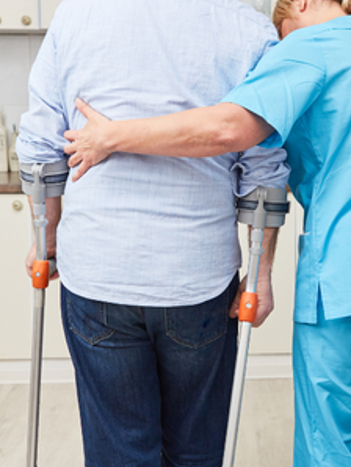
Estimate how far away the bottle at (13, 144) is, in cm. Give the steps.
Edges: (13, 124), (14, 171)
Real span: about 21.6 cm
Apparent span = sqrt((14 - 13)^2 + (171 - 124)^2) = 47 px
Focal length: about 620 px
Depth = focal length * real span / apparent span = 620 * 21.6 / 47 = 284.9 cm
